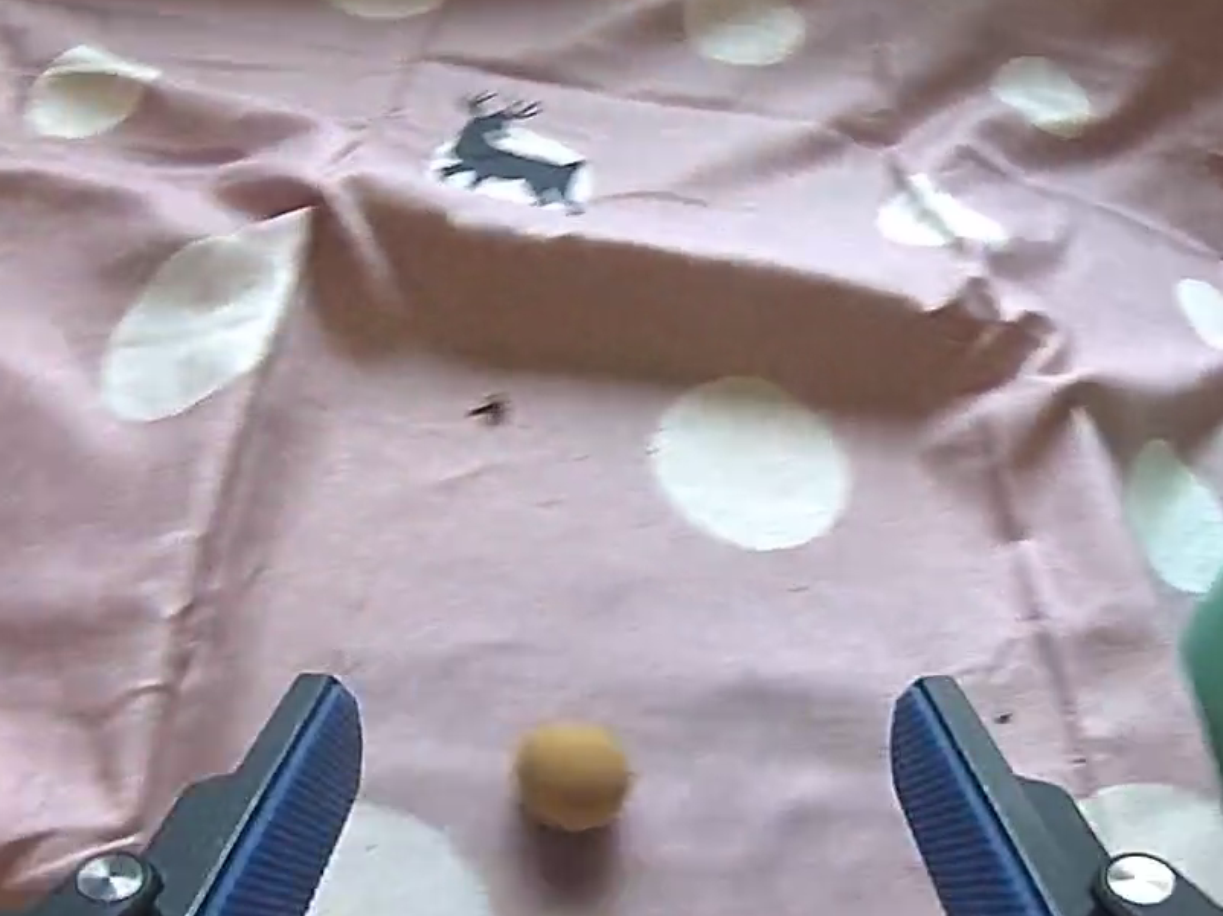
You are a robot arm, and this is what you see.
**Question:** Taking the small pale yellow fruit at <571, 765> as the fixed target, in which direction, right or left, must the pink spotted cloth at <173, 333> travel within the frame?
**Answer:** Right

**Question:** The small pale yellow fruit at <571, 765> won't move. To reach it, does the pink spotted cloth at <173, 333> go up or down in the image?
**Answer:** Down

**Question:** With the gripper fingers opening to 5 cm, is the small pale yellow fruit at <571, 765> narrow enough to fit between them? (yes/no)
**Answer:** Yes

